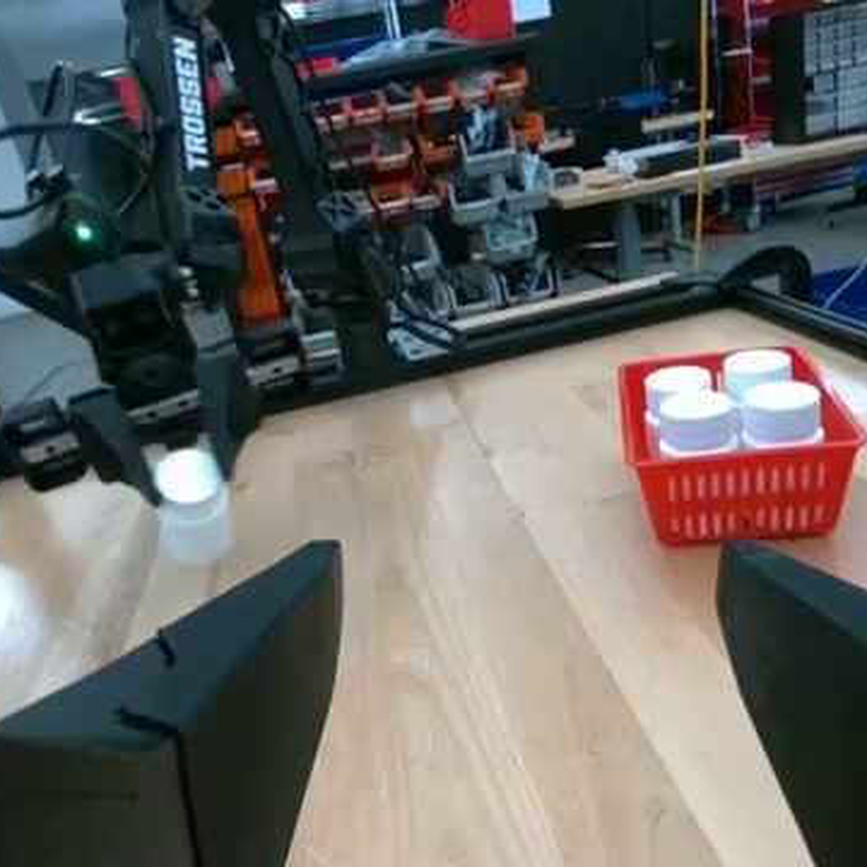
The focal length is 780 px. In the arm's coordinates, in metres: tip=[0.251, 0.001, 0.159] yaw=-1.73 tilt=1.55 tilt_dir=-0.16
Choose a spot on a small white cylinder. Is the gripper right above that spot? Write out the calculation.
Small white cylinder: pixel (189, 478)
Going straight down, the gripper lands: below the image
Gap right in the image ≈ -0.172 m
Gap up in the image ≈ 0.287 m
Image right, in the arm's axes = (cos(yaw), sin(yaw)) = (cos(-1.73), sin(-1.73)) = (-0.159, -0.987)
Image up, in the arm's axes = (-sin(yaw), cos(yaw)) = (0.987, -0.159)
Move = gap right × image right + gap up × image up = -0.172 × (-0.159, -0.987) + 0.287 × (0.987, -0.159) = (0.311, 0.124) m
Goal = tip + move = (0.251, 0.001) + (0.311, 0.124) = (0.562, 0.125) m
Length of the move = √(0.311² + 0.124²) = 0.335 m
Lined up (within 0.02 m)? 0.335 ≥ 0.02, so no
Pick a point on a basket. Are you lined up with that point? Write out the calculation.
Basket: pixel (745, 494)
Going straight down, the gripper lands: below the image
Gap right in the image ≈ 0.113 m
Gap up in the image ≈ 0.259 m
Image right, in the arm's axes = (cos(yaw), sin(yaw)) = (cos(-1.73), sin(-1.73)) = (-0.159, -0.987)
Image up, in the arm's axes = (-sin(yaw), cos(yaw)) = (0.987, -0.159)
Move = gap right × image right + gap up × image up = 0.113 × (-0.159, -0.987) + 0.259 × (0.987, -0.159) = (0.238, -0.153) m
Goal = tip + move = (0.251, 0.001) + (0.238, -0.153) = (0.489, -0.152) m
Length of the move = √(0.238² + (-0.153)²) = 0.283 m
Lined up (within 0.02 m)? 0.283 ≥ 0.02, so no
